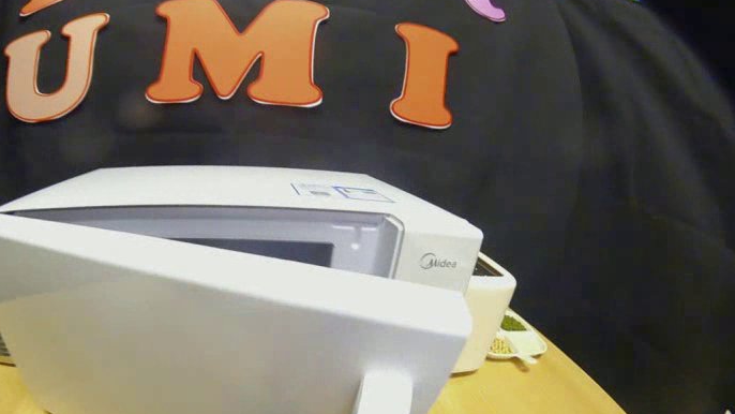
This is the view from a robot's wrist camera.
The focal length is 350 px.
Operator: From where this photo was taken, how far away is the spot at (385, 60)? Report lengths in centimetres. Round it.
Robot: 70 centimetres
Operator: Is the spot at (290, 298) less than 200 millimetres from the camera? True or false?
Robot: true
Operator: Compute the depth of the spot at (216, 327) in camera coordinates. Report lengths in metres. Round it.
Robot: 0.12 metres
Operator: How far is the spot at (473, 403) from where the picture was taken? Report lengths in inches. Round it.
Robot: 14 inches
